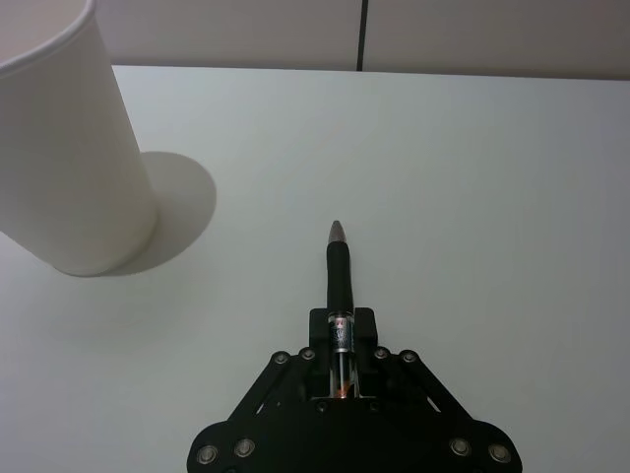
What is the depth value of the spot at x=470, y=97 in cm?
Roughly 28.9 centimeters.
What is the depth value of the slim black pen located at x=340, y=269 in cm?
Roughly 18.6 centimeters.
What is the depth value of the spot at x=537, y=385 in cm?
Roughly 16.7 centimeters.
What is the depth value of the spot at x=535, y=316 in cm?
Roughly 18.6 centimeters.
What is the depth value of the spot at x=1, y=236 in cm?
Roughly 21.3 centimeters.
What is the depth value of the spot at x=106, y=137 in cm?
Roughly 15.3 centimeters.
